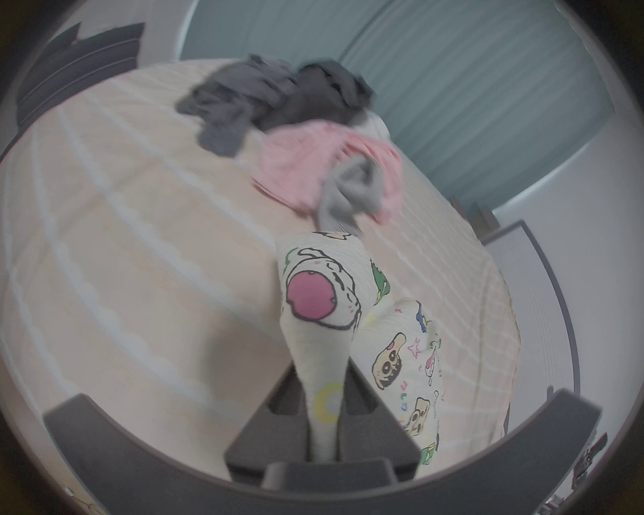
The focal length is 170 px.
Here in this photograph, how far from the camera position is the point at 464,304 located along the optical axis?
42.8 cm

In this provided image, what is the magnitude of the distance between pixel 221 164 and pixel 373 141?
0.23 meters

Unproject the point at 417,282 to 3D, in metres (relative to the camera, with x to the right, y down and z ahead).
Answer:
(0.190, 0.049, 0.315)

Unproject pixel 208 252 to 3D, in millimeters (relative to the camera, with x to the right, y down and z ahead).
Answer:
(-104, -4, 143)

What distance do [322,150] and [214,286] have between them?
7.58 inches

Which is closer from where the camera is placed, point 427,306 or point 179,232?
point 179,232

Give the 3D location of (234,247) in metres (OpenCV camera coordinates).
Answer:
(-0.085, -0.009, 0.159)

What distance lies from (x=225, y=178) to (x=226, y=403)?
0.754ft

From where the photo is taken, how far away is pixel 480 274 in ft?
2.10

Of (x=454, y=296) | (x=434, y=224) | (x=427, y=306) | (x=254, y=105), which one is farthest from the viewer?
(x=434, y=224)

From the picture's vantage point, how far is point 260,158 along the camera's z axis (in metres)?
0.21

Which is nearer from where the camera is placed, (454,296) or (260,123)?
(260,123)

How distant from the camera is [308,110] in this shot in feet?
0.77

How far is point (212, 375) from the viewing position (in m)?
0.10

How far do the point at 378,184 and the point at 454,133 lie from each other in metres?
1.40

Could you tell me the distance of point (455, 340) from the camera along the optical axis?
318 mm

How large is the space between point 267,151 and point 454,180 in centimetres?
161.6

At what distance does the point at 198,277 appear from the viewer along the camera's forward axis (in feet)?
0.43

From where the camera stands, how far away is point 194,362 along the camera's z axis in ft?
0.33

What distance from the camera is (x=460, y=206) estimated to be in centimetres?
128.8

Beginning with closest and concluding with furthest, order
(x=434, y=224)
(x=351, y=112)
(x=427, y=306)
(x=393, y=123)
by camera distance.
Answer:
(x=351, y=112)
(x=427, y=306)
(x=434, y=224)
(x=393, y=123)

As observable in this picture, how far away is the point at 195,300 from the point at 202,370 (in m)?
0.06

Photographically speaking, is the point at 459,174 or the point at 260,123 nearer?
the point at 260,123
